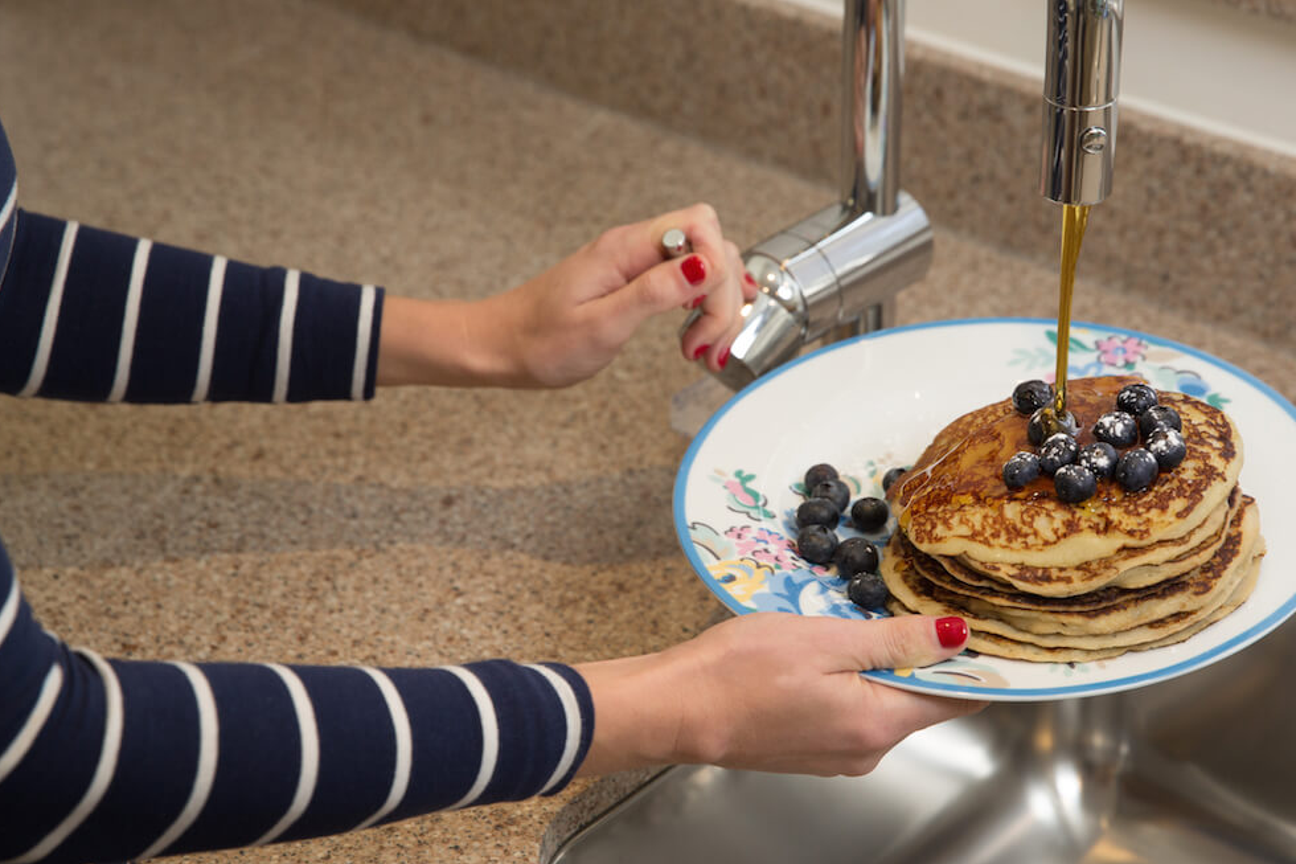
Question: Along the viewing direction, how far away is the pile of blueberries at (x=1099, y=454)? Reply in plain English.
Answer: Depth: 93.2 centimeters.

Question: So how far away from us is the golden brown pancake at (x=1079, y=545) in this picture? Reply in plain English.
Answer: Around 91.7 centimeters.

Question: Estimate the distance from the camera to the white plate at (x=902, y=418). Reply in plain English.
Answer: Somewhere near 106.1 centimeters.

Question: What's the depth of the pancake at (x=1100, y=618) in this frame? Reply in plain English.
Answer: Depth: 91.3 centimeters.

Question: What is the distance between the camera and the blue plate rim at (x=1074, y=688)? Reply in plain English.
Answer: About 88.6 centimeters from the camera.

